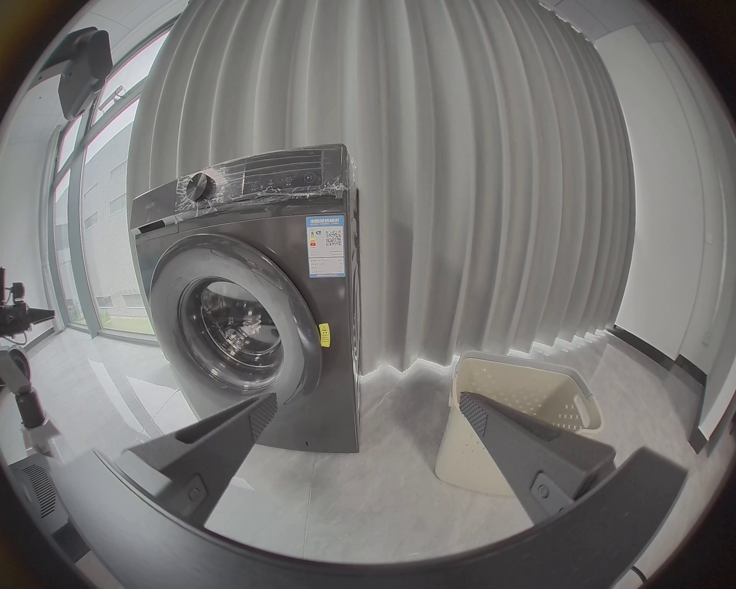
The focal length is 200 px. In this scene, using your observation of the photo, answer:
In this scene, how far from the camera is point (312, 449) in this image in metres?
0.536

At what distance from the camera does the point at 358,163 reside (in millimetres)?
657

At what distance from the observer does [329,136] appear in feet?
2.136

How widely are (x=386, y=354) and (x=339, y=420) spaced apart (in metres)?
0.515

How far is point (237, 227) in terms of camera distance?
0.323 meters

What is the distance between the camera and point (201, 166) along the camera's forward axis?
0.608 m

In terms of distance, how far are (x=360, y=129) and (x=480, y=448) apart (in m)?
1.033

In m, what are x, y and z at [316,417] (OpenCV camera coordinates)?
(-0.140, 0.333, 0.478)

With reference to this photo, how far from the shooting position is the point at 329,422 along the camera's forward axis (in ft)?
1.592

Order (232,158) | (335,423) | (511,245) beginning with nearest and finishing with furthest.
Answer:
1. (335,423)
2. (232,158)
3. (511,245)

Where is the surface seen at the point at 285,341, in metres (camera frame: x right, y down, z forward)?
(-0.168, 0.097, 0.382)

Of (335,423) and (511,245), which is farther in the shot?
(511,245)

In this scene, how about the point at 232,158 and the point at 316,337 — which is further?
the point at 232,158

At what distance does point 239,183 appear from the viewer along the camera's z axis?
294 millimetres

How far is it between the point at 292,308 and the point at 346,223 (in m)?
0.182

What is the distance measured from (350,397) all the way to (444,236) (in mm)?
704

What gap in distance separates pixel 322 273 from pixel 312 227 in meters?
0.083

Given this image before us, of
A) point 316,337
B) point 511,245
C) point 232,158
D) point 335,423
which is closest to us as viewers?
point 316,337

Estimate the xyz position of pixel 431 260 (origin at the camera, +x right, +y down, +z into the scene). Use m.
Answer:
(0.279, -0.147, 0.844)

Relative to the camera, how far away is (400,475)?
47.7cm

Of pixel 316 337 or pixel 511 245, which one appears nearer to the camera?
pixel 316 337

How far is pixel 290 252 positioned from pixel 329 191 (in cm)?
12.6

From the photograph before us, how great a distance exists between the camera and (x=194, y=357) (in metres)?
0.413
